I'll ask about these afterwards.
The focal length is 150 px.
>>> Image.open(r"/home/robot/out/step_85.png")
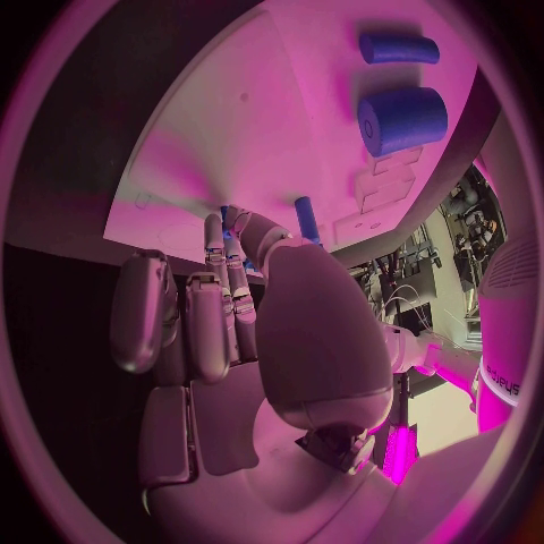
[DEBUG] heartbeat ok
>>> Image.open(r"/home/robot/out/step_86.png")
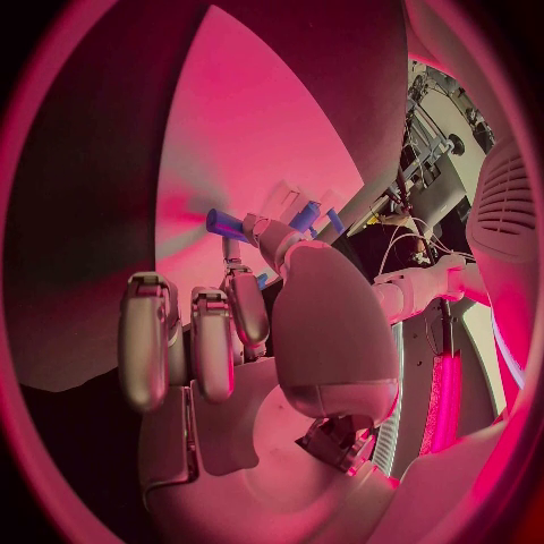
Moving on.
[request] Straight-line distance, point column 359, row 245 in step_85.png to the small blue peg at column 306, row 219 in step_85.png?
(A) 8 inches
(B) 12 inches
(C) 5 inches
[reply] (B) 12 inches
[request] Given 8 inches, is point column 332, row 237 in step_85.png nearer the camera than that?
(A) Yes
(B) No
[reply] (B) No
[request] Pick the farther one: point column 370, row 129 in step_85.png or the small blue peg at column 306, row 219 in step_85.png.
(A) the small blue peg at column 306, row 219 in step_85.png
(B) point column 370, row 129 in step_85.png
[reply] (A) the small blue peg at column 306, row 219 in step_85.png
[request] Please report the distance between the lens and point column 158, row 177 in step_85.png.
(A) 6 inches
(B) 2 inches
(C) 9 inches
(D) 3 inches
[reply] (D) 3 inches
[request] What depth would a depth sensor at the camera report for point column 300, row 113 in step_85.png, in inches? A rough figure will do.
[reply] 3 inches
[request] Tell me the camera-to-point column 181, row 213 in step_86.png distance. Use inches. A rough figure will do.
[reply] 4 inches
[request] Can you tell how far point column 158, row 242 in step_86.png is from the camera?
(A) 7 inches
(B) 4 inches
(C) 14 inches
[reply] (B) 4 inches
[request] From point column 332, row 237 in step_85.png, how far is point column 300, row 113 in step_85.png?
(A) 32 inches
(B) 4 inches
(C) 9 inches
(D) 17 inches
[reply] (C) 9 inches
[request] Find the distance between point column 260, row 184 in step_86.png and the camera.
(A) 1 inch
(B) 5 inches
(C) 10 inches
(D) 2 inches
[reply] (B) 5 inches
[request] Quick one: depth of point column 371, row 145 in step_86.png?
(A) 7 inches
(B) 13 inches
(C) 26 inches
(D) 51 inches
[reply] (A) 7 inches
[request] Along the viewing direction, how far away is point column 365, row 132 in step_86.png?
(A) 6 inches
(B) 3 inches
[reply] (A) 6 inches
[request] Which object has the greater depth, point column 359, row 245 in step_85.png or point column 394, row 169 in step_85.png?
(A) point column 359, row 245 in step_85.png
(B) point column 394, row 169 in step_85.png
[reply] (A) point column 359, row 245 in step_85.png
